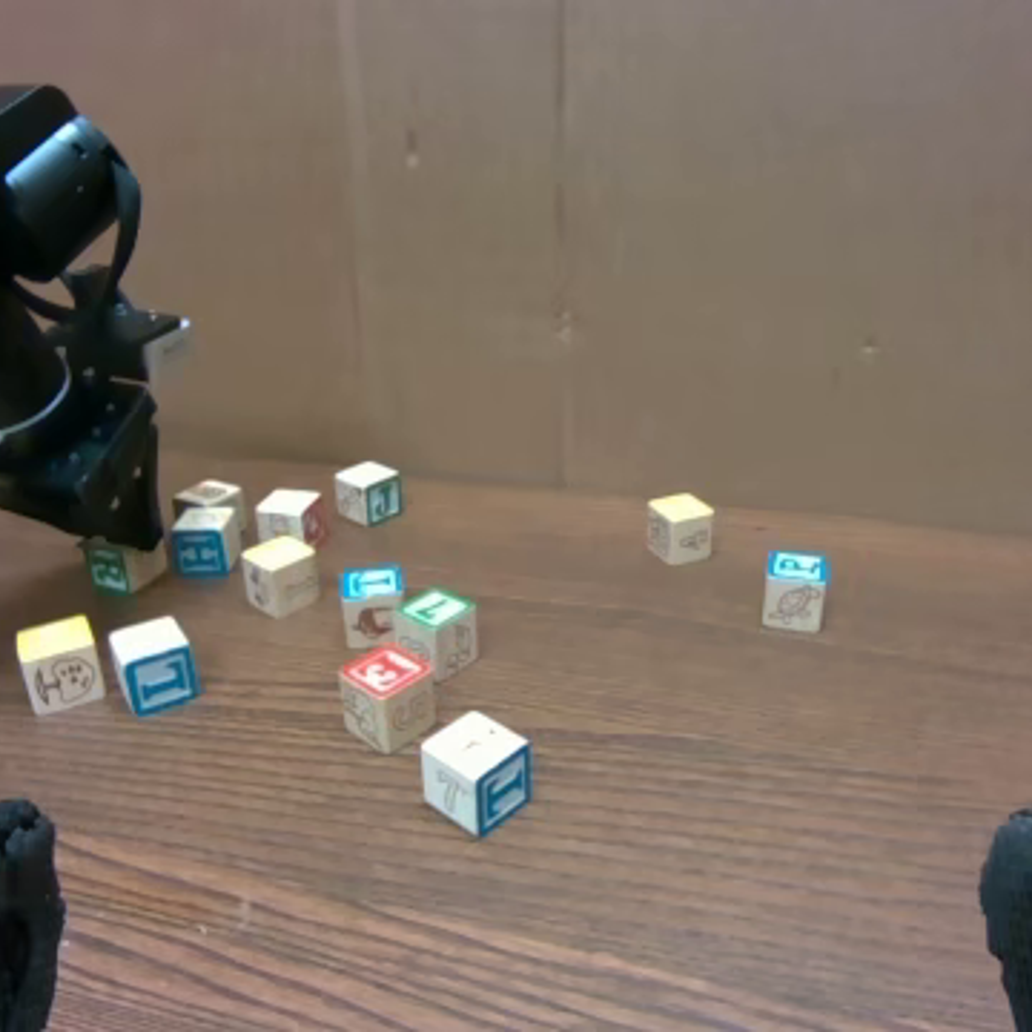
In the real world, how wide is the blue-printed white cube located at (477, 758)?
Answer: 45 mm
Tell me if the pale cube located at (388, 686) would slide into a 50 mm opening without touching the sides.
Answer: Yes
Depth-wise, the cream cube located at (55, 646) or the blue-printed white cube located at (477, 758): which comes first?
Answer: The blue-printed white cube
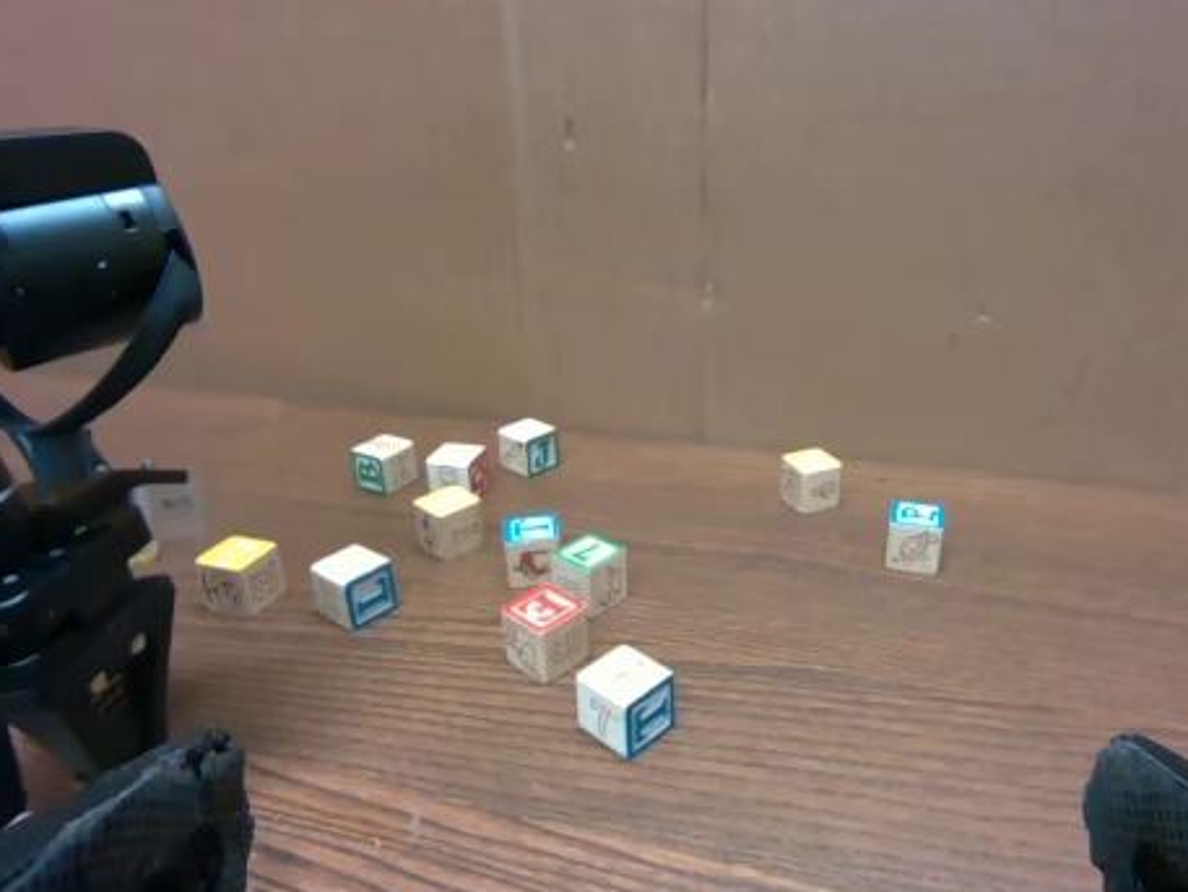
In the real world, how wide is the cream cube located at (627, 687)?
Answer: 45 mm
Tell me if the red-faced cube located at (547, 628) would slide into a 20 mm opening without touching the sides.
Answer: No
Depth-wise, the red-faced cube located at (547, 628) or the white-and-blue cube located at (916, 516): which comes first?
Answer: The red-faced cube
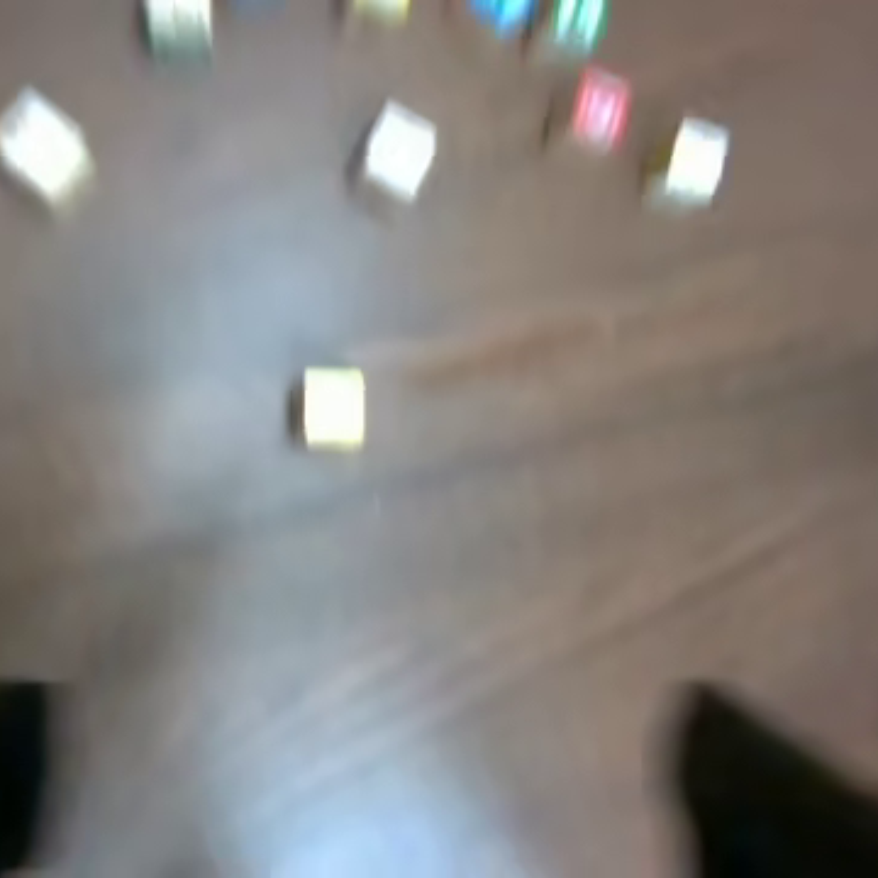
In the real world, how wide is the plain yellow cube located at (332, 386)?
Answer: 32 mm
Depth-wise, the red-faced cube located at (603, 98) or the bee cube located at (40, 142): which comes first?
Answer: The bee cube
